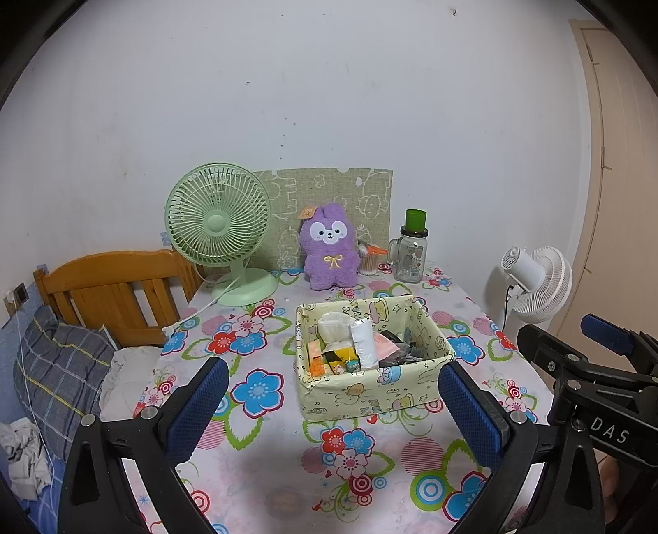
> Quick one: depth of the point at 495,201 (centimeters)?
70.0 cm
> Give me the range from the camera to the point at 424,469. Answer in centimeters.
23.5 cm
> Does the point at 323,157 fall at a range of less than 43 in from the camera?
Yes
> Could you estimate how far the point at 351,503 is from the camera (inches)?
8.1 in
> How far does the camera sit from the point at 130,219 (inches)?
22.5 in
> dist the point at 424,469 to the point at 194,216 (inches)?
21.2 in
